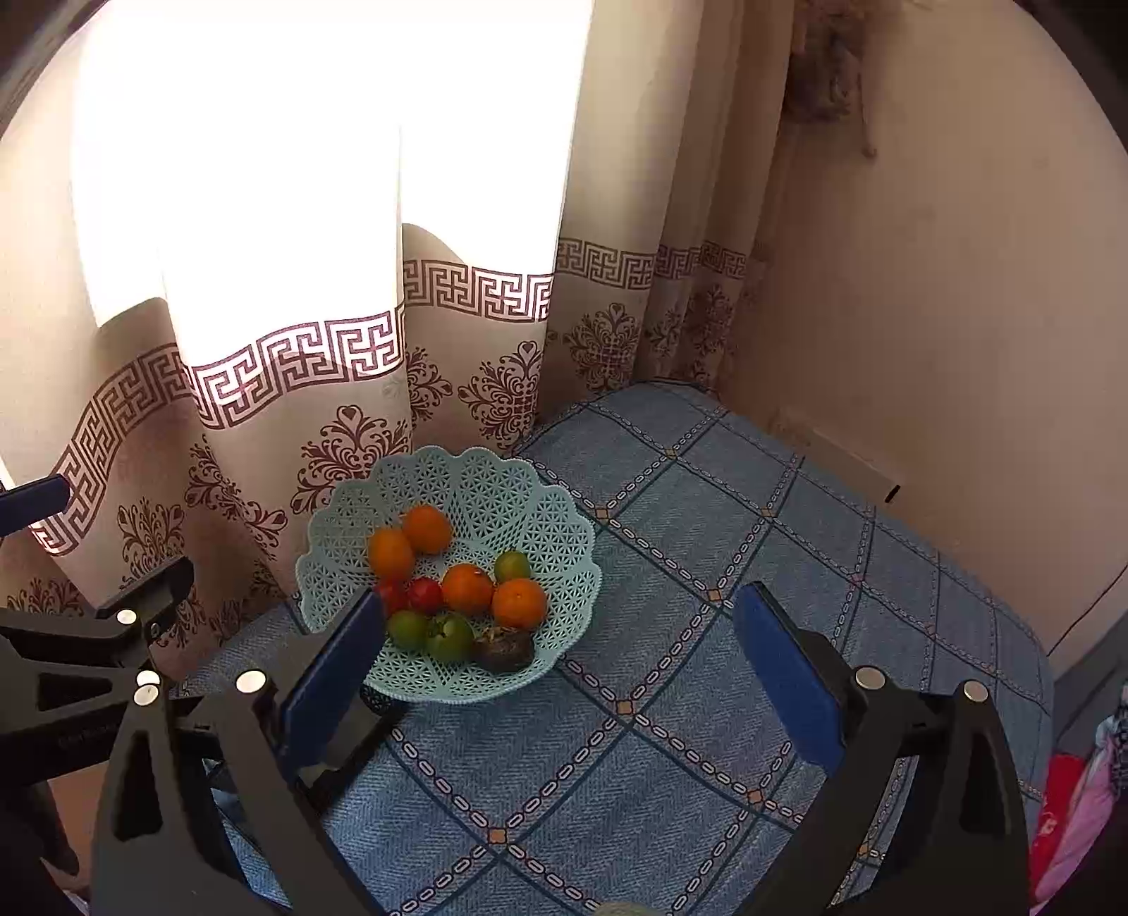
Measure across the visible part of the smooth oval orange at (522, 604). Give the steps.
Physical size: about 3.8 cm
Edges: (491, 604), (546, 604)
Apparent size = 546 - 491 = 55 px
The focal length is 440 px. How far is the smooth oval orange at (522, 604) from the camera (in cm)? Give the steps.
Depth = focal length * physical size / apparent size = 440 * 3.8 / 55 = 30.4 cm
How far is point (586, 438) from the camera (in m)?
0.473
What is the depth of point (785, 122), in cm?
65.6
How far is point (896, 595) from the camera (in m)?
0.360
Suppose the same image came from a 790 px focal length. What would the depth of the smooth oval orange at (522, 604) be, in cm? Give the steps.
Depth = focal length * physical size / apparent size = 790 * 3.8 / 55 = 54.6 cm
